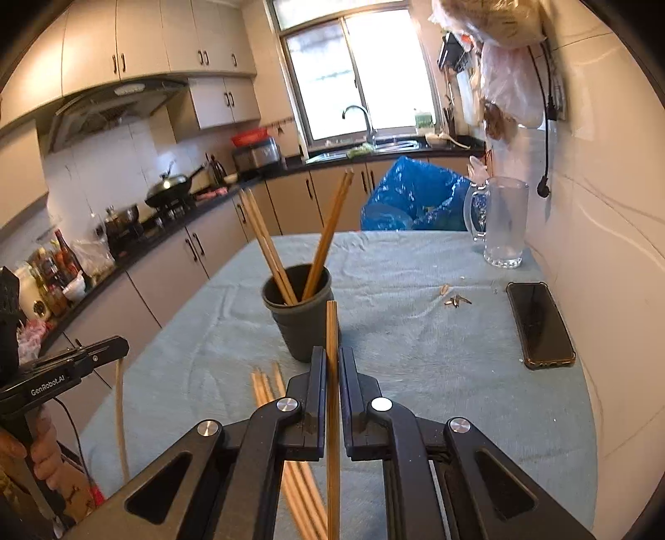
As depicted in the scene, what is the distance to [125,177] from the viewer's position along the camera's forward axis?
1.120m

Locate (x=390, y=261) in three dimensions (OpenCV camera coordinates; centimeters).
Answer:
(11.8, -4.8, 47.2)

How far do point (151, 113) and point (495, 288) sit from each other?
2.037 m

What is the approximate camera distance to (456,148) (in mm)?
1124

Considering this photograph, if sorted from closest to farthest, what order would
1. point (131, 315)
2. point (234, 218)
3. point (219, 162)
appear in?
point (131, 315)
point (234, 218)
point (219, 162)

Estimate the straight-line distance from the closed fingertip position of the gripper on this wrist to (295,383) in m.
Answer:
0.040

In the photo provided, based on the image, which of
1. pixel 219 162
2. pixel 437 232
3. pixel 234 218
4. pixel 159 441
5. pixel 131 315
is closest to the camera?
pixel 159 441

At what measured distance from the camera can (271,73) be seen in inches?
61.31

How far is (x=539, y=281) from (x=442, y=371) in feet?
0.852

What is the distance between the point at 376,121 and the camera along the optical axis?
170.1 centimetres

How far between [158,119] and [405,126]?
1.869 metres

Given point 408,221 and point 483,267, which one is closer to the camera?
point 483,267

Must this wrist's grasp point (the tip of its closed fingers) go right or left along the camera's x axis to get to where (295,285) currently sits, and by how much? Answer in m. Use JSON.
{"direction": "left", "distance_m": 0.042}

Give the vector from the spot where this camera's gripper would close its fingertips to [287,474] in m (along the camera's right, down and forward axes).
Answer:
(-0.040, 0.143, 0.065)

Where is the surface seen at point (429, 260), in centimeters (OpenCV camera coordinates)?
(18.8, -4.9, 44.8)

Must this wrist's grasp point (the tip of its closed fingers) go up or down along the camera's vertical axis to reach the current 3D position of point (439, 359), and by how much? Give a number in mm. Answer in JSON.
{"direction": "down", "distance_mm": 49}

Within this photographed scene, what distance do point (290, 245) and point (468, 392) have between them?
511 millimetres

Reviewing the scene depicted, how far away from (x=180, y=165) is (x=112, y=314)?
1292 millimetres

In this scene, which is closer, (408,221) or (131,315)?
(408,221)

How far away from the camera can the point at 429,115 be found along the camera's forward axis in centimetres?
147.2

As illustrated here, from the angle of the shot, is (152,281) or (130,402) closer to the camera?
(130,402)

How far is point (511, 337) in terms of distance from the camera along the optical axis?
265 mm

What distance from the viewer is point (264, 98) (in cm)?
171.9

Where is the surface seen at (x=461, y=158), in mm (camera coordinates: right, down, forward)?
(720, -693, 1115)

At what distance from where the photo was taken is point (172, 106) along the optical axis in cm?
122.5

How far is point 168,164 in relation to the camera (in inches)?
55.55

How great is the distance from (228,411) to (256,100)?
238.4 centimetres
